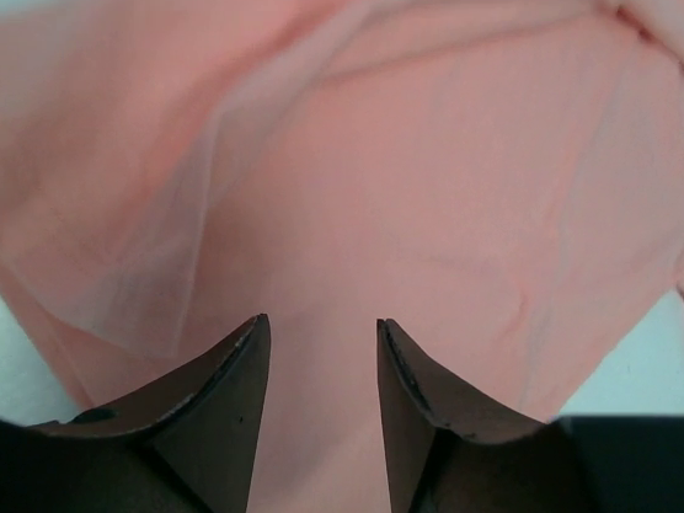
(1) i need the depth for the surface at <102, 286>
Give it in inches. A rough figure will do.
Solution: 7 in
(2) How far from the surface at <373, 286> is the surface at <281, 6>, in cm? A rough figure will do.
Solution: 14 cm
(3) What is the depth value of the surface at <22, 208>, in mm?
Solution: 172 mm
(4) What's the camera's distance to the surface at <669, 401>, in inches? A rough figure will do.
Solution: 15 in
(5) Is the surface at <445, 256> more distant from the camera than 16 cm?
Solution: Yes
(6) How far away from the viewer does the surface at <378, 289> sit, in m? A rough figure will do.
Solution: 0.25 m
